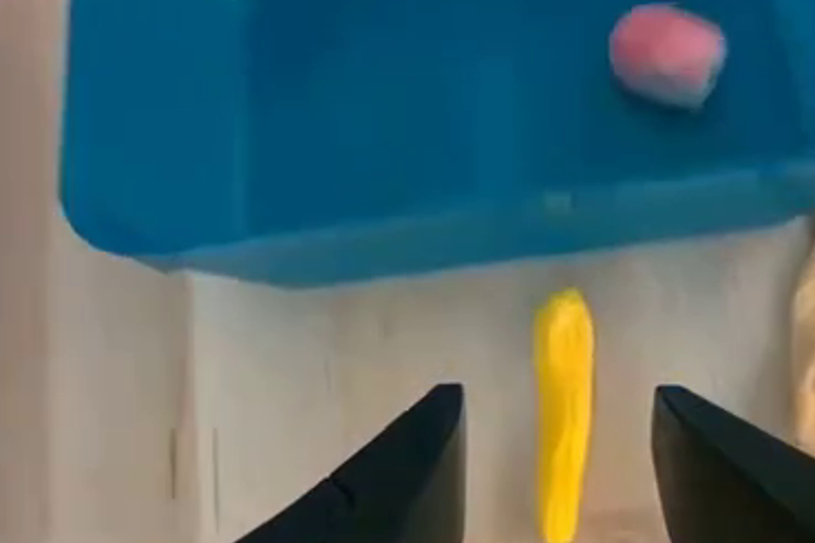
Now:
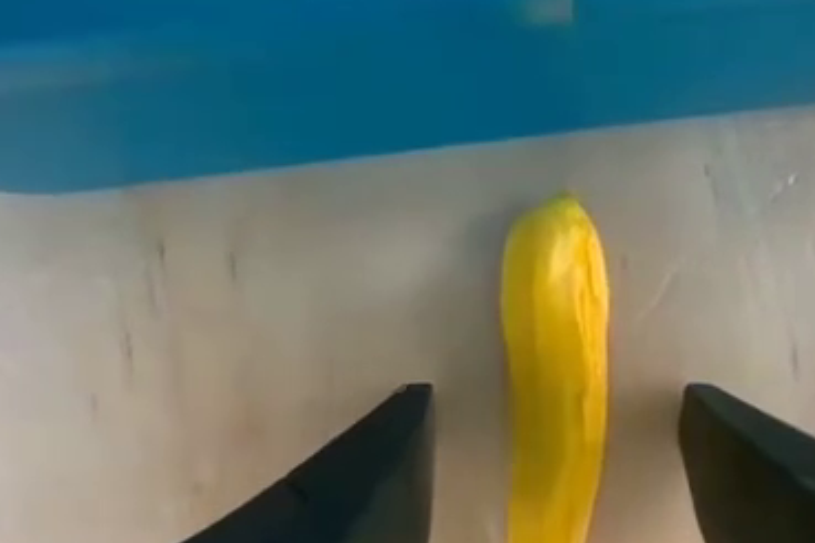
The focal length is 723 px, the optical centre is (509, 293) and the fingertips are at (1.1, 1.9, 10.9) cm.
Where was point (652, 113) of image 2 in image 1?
[618, 241]
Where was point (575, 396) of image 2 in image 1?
[572, 392]
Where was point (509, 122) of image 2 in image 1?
[536, 248]
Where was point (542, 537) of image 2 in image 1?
[554, 467]
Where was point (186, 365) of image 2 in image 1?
[358, 385]
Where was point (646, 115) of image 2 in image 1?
[614, 243]
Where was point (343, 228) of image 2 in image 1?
[445, 308]
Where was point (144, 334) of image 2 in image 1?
[335, 366]
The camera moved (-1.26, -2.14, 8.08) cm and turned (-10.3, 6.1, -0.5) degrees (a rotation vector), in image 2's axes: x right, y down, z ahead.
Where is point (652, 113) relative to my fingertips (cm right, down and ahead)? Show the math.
Same point in image 1: (618, 241)
Lens distortion: small
Corrected for the turn = (618, 241) rotated by (10.3, -6.1, 0.5) degrees = (543, 109)
Shift in x = 543 - 652 = -109 px
Pixels from centre = 543 - 509 = 34 px
Depth = (focal length · move right - pixels from centre · move ahead) / shift = (723 · (-1.26) - 34 · 8.08) / (-109) = (-910.98 - 274.72) / (-109) = -1185.7 / (-109) = 10.9 cm
Right of the camera = (x - centre x) · depth / focal length = (652 - 509) · 10.9 / 723 = 2.2 cm
Down from the camera = (y - centre y) · depth / focal length = (113 - 293) · 10.9 / 723 = -2.7 cm
From the fingertips = (right, down, depth) - fingertips = (2.2, -2.7, 10.9) - (1.1, 1.9, 10.9) = (1.1, -4.6, 0.0) cm
Between the fingers? no
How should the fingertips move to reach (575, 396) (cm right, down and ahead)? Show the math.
Same point in image 1: (572, 392)
Lens distortion: small
Corrected for the turn = (572, 392) rotated by (10.3, -6.1, 0.5) degrees = (494, 261)
Shift in y = 261 - 396 = -135 px
Pixels from centre = 261 - 293 = -32 px
Depth = (focal length · move down - pixels from centre · move ahead) / shift = (723 · (-2.14) - (-32) · 8.08) / (-135) = (-1547.22 - (-258.56)) / (-135) = -1288.66 / (-135) = 9.5 cm
Right of the camera = (x - centre x) · depth / focal length = (575 - 509) · 9.5 / 723 = 0.9 cm
Down from the camera = (y - centre y) · depth / focal length = (396 - 293) · 9.5 / 723 = 1.4 cm
From the fingertips = (right, down, depth) - fingertips = (0.9, 1.4, 9.5) - (1.1, 1.9, 10.9) = (-0.2, -0.5, -1.4) cm
Between the fingers? yes
